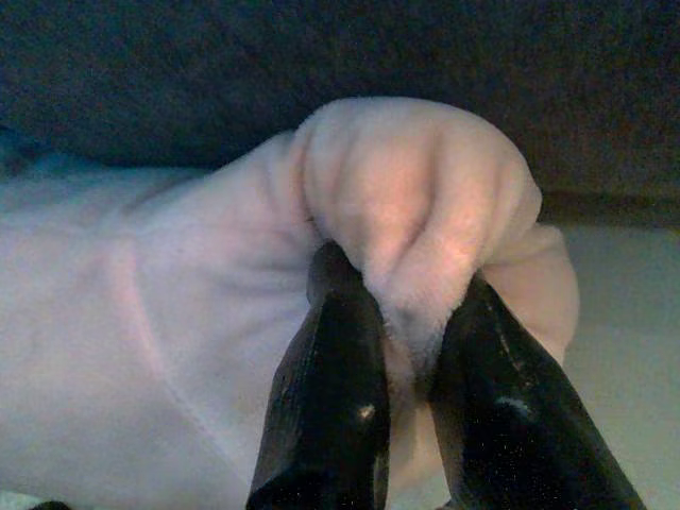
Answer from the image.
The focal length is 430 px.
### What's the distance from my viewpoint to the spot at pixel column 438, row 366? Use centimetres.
about 6.9cm

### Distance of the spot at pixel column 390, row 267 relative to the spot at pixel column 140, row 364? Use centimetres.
about 7.1cm

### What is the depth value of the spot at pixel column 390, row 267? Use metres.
about 0.073m

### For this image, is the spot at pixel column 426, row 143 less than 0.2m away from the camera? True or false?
true

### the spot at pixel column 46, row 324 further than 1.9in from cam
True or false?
true

